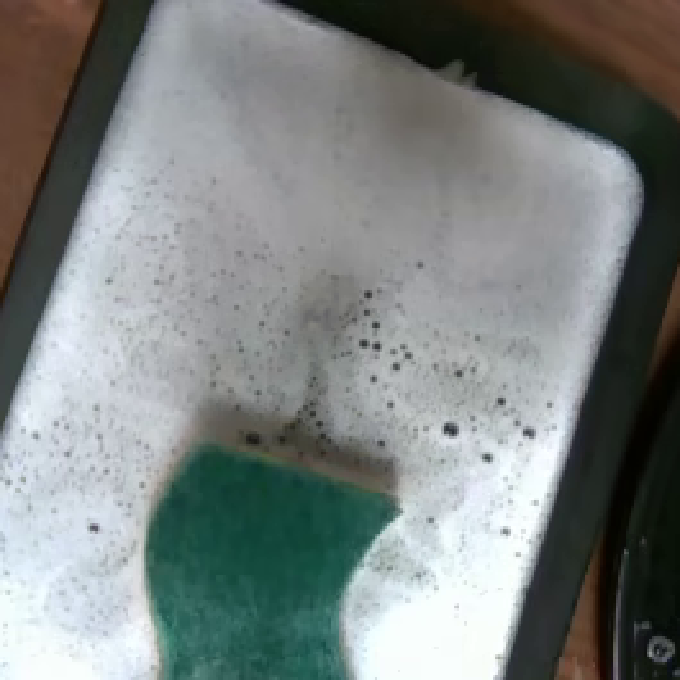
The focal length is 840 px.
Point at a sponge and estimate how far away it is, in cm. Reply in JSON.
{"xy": [257, 640], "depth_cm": 24.9}
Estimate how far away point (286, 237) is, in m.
0.272
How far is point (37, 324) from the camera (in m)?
0.252
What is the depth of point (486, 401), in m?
0.287
